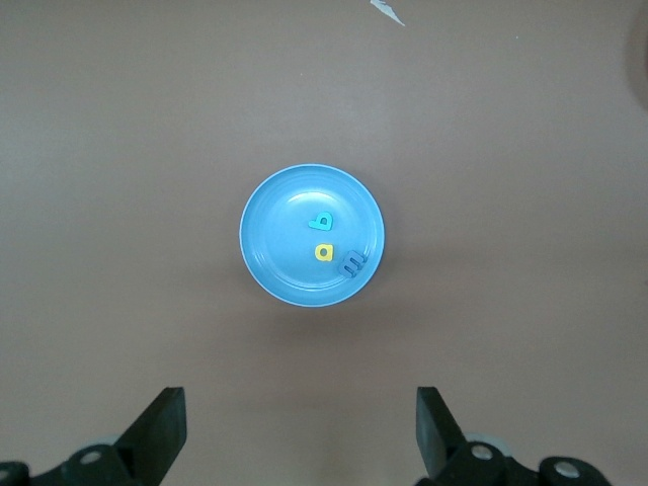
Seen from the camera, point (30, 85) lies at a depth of 53.4 cm.
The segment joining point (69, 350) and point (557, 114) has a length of 78.6 cm.
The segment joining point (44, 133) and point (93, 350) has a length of 32.5 cm.
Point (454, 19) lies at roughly 50.5 cm from the camera.
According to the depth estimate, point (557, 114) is 52.2 cm from the camera.
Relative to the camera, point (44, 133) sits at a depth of 54.4 cm.
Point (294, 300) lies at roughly 55.2 cm from the camera.
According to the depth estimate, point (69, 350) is 59.9 cm from the camera.
